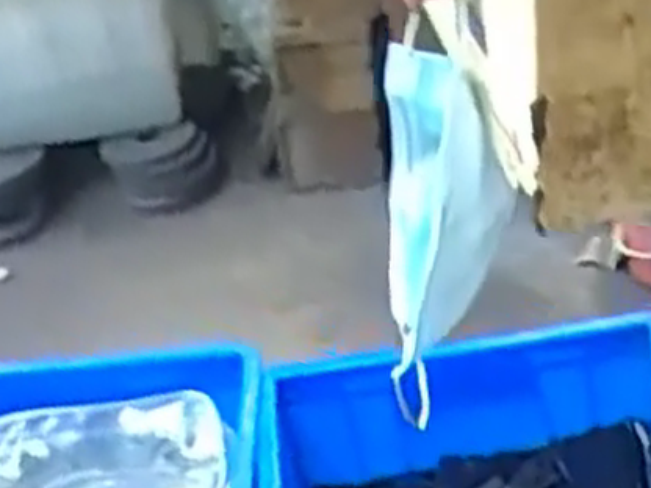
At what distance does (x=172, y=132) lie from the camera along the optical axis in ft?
7.707

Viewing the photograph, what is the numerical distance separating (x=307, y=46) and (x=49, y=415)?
1.415m

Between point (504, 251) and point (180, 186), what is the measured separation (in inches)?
26.95

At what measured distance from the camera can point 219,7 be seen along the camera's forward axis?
8.247 ft

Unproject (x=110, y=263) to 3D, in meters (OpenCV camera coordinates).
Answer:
(-0.421, 0.038, 2.318)

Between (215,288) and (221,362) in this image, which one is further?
(215,288)

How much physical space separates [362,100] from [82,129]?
0.613m

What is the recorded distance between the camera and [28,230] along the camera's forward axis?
2350mm

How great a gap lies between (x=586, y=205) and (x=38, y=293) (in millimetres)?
1964

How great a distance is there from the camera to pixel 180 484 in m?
0.819

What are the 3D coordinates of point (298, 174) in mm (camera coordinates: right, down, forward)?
(-55, -142, 2356)

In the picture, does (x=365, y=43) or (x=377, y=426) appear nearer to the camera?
(x=377, y=426)

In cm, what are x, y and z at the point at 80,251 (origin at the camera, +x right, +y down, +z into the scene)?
(-48.1, 1.3, 232.9)

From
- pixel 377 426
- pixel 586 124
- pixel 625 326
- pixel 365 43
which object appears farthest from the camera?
pixel 365 43

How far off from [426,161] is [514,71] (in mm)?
84

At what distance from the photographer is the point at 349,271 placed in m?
2.150

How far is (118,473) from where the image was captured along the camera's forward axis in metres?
0.830

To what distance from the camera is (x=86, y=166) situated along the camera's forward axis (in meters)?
2.358

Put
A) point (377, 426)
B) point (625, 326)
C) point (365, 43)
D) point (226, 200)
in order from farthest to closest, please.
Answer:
point (226, 200), point (365, 43), point (377, 426), point (625, 326)

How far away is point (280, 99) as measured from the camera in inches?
89.78

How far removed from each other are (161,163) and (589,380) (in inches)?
63.42

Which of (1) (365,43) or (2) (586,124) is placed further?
(1) (365,43)

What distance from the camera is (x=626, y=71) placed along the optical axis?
1.439 ft
